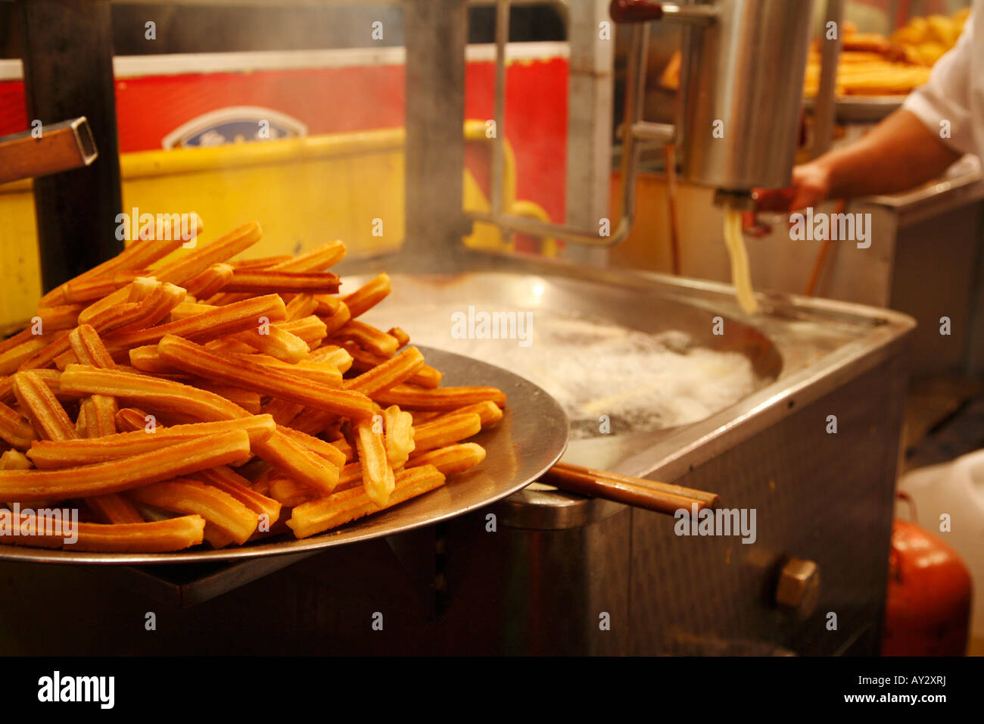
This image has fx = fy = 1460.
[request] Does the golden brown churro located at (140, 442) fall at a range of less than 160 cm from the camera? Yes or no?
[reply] yes
